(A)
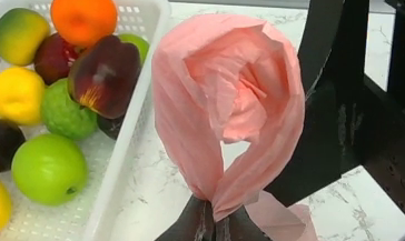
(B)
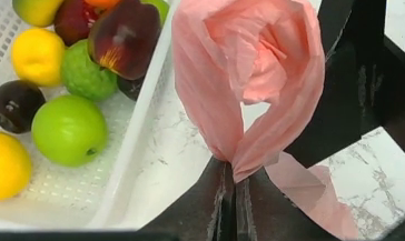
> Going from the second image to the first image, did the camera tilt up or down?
up
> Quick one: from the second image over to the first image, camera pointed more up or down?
up
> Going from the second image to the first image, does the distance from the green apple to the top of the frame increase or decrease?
increase
